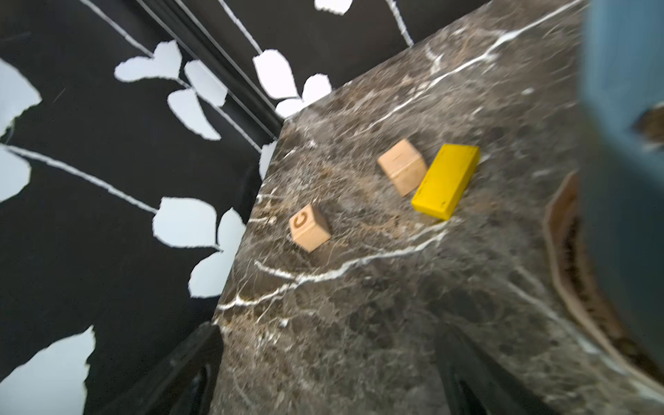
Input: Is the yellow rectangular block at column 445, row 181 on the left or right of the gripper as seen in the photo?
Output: Right.
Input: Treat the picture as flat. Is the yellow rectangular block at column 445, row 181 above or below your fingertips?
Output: Above.
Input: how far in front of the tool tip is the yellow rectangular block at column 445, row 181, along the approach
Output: 4 in.
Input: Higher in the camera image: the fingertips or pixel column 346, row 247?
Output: Pixel column 346, row 247.
